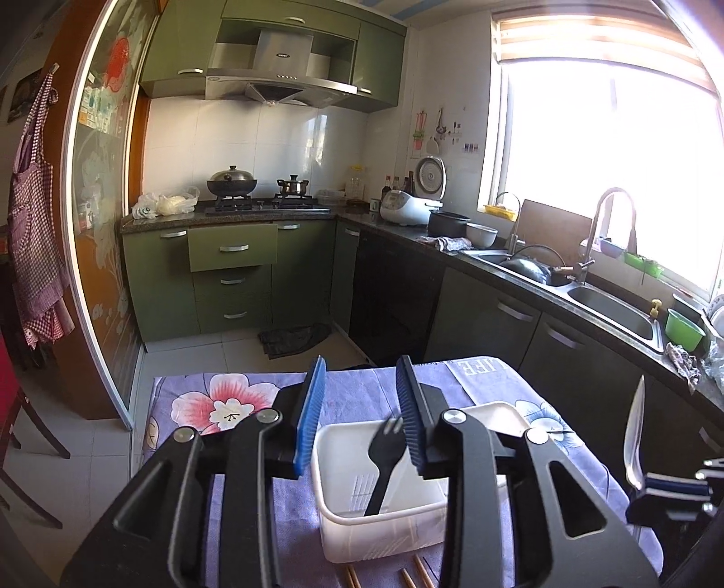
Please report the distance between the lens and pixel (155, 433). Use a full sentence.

The estimated depth of pixel (155, 433) from the camera is 251 mm.

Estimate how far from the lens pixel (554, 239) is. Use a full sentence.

Relative to the camera, pixel (554, 239) sits at a depth of 998 mm.

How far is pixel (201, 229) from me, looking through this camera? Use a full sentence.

The z-distance from the camera to pixel (201, 229) is 1170 mm.

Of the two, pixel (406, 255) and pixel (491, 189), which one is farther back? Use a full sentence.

Of pixel (406, 255) and pixel (491, 189), the more remote from the camera is pixel (491, 189).

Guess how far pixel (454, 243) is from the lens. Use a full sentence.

The depth of pixel (454, 243) is 1013 mm.

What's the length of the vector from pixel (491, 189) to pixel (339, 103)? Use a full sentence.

The direct distance between pixel (491, 189) and pixel (339, 103) works out to 1309 mm.

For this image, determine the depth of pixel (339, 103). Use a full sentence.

Along the camera's viewing axis, pixel (339, 103) is 1760 mm out.

